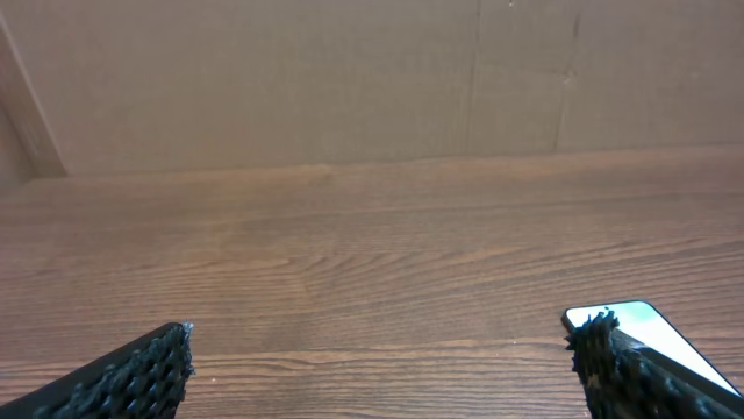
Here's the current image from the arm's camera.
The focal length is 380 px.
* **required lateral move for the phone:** right
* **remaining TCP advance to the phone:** 16 cm
